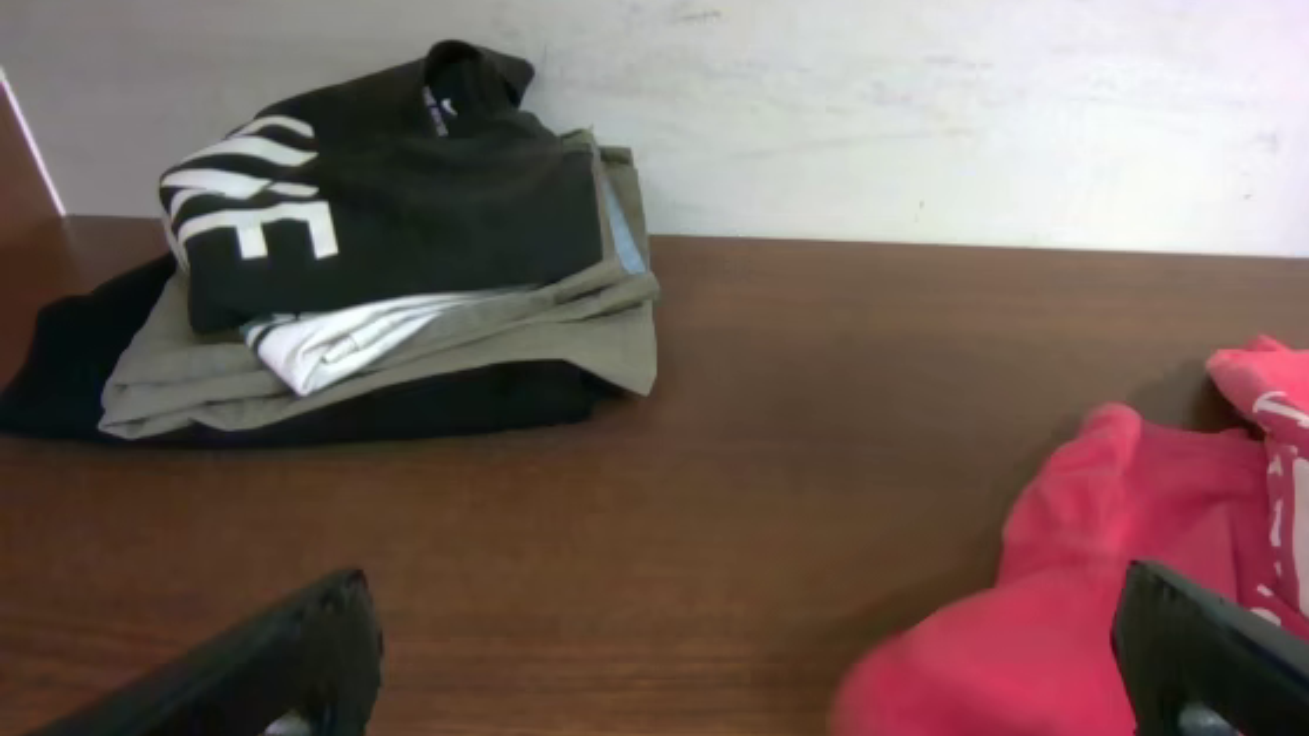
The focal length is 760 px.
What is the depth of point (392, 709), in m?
0.262
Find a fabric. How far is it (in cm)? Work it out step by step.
Position in the image: (392, 191)
Opposite edges: (165, 211), (588, 149)
Apparent size = √((588 − 165)² + (211 − 149)²) = 428 px
Actual size ≈ 22.9 cm
Depth = focal length × actual size ÷ apparent size = 760 × 22.9 ÷ 428 = 40.7 cm
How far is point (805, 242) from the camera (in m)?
0.627
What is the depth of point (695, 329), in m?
0.501
